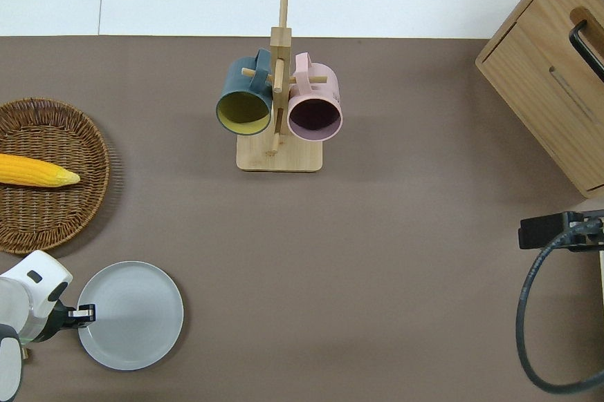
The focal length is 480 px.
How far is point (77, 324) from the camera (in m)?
0.787
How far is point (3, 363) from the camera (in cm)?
53.1
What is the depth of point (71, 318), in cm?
72.4
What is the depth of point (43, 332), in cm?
67.1
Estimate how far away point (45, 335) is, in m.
0.682
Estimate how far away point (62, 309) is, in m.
0.706
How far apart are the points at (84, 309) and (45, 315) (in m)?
0.112
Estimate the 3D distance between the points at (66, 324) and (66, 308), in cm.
4.4
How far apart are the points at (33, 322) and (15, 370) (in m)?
0.083
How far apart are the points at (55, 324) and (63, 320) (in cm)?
1.9
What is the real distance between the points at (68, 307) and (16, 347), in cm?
16.8
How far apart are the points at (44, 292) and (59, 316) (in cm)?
7.8
